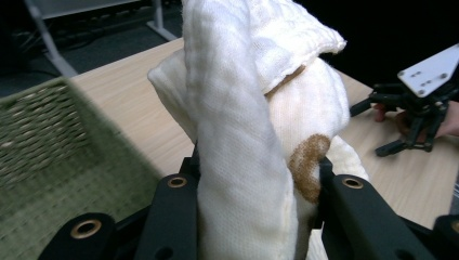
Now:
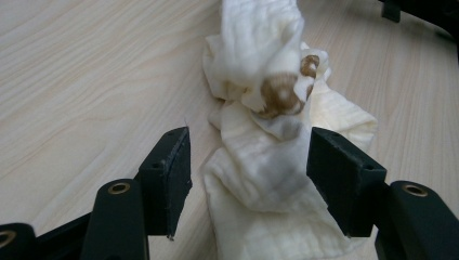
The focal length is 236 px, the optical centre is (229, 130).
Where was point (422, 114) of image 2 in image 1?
[426, 181]
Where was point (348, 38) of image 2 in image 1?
[386, 132]
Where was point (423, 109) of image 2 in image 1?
[427, 179]
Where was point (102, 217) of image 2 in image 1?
on the gripper
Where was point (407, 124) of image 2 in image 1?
[415, 184]
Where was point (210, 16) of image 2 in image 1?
hidden
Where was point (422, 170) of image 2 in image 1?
[419, 208]
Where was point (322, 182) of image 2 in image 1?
on the gripper
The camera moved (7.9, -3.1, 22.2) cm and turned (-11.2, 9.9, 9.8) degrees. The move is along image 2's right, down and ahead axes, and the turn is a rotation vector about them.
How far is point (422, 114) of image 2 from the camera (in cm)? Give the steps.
Match in image 1: (426, 181)
Lens distortion: small
Corrected for the turn = (426, 181) rotated by (11.2, -9.9, -9.8) degrees = (365, 104)
Parallax in x = 365 - 422 = -57 px
Pixels from centre = 365 - 229 = 136 px
Depth = (focal length * move right - pixels from centre * move ahead) / parallax = (236 * 7.9 - 136 * 22.2) / (-57) = (1864.4 - 3019.2) / (-57) = -1154.8 / (-57) = 20.3 cm
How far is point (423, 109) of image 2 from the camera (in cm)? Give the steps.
Match in image 1: (427, 179)
Lens distortion: small
Corrected for the turn = (427, 179) rotated by (11.2, -9.9, -9.8) degrees = (366, 103)
Parallax in x = 366 - 423 = -57 px
Pixels from centre = 366 - 229 = 137 px
Depth = (focal length * move right - pixels from centre * move ahead) / parallax = (236 * 7.9 - 137 * 22.2) / (-57) = (1864.4 - 3041.4) / (-57) = -1177 / (-57) = 20.6 cm
